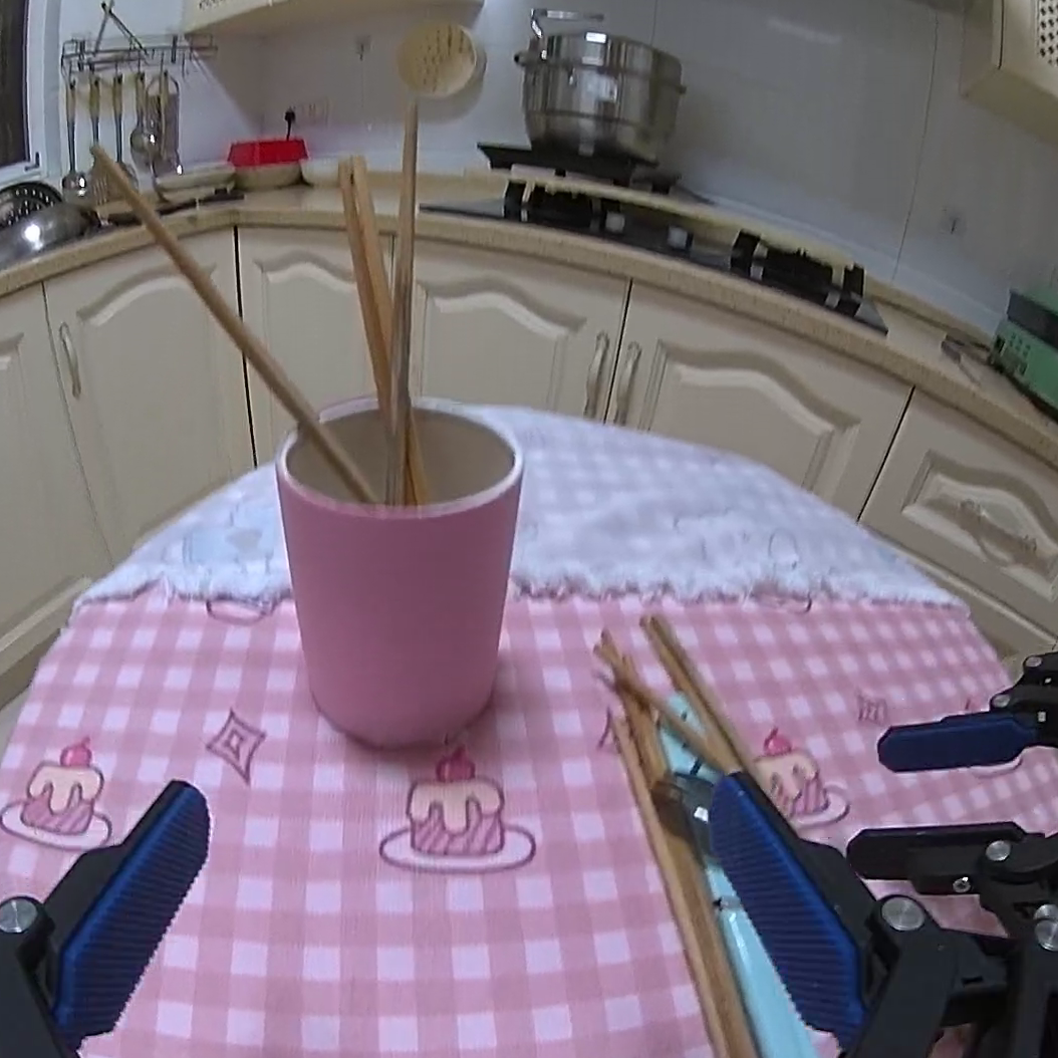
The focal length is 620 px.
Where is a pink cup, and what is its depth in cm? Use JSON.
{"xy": [398, 592], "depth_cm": 18.7}
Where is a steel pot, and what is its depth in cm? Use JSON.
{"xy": [598, 93], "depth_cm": 72.4}
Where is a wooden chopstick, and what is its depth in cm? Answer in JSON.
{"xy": [291, 398], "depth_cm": 19.5}
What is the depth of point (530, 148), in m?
0.851
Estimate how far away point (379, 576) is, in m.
0.183
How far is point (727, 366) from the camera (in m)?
0.725
